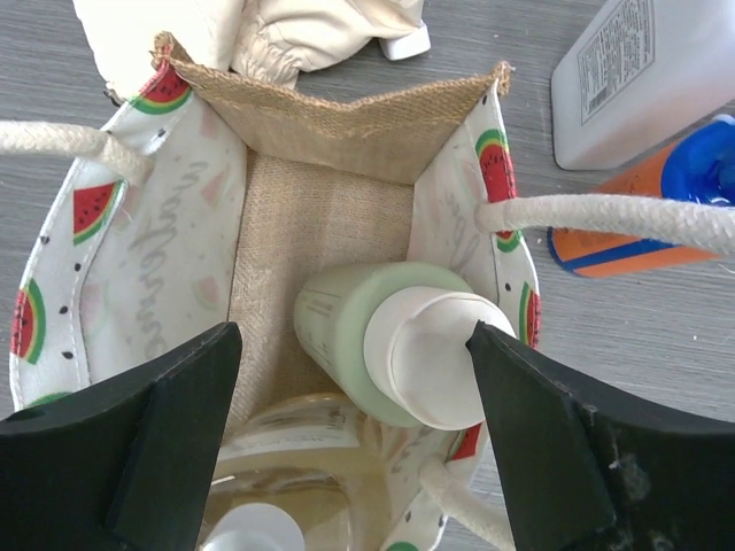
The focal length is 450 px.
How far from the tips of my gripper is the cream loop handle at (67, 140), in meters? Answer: 0.126 meters.
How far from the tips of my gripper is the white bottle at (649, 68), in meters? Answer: 0.190 meters.
